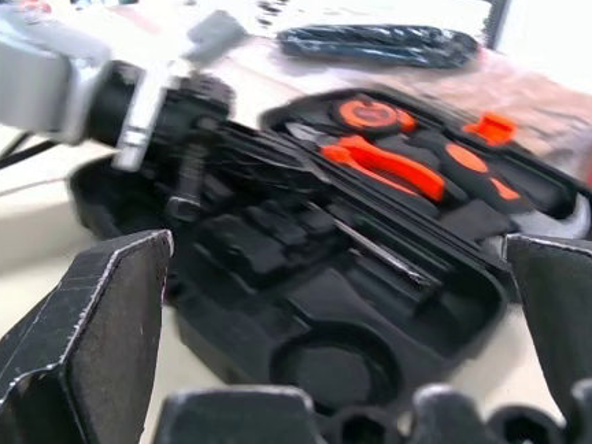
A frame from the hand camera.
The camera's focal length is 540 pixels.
- Say the depth of pixel (363, 115). [cm] Round it.
- 46 cm
- Say the depth of pixel (67, 318). [cm] Round it.
- 7 cm
- Say the depth of pixel (350, 265). [cm] Round it.
- 32 cm
- Say the depth of pixel (88, 406). [cm] Round it.
- 6 cm
- Say the depth of pixel (361, 391). [cm] Round it.
- 25 cm
- Say the depth of pixel (70, 180). [cm] Round it.
- 32 cm
- Give the depth of pixel (8, 23) relative to the camera. [cm] Round it.
- 28 cm
